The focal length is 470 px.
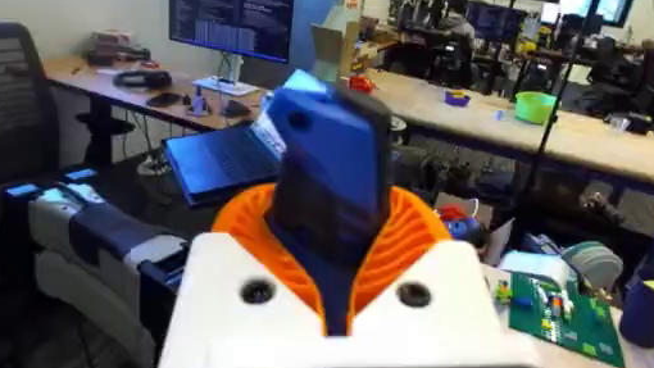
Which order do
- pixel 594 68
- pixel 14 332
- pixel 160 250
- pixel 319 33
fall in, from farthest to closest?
pixel 594 68
pixel 319 33
pixel 14 332
pixel 160 250

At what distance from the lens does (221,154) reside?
111.9 centimetres

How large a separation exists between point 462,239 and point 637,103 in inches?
179.65

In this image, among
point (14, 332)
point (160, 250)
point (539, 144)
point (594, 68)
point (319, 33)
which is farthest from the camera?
point (594, 68)

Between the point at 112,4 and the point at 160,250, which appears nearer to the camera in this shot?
the point at 160,250

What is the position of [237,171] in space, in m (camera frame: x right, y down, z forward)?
(-0.201, -0.029, 1.054)

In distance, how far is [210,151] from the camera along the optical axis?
3.695ft

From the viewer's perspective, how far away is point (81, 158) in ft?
7.031

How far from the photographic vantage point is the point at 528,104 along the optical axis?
2.229 metres

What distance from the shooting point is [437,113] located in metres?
2.169

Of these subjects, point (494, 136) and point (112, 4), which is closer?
point (494, 136)

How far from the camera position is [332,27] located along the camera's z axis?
2263 mm

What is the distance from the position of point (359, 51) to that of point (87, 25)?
4.635ft

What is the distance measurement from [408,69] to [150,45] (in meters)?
2.136

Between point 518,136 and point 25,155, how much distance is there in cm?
194.3

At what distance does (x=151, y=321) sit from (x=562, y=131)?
224.7 centimetres

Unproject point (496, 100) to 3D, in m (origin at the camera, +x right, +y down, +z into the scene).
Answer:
(0.935, -0.461, 2.577)

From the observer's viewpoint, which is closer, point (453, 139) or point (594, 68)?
point (453, 139)

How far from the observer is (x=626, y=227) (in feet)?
6.117

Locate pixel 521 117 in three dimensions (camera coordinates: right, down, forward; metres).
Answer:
(0.942, -0.325, 2.275)

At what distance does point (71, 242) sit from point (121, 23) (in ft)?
7.309

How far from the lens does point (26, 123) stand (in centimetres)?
166.5

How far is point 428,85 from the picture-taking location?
2.716m
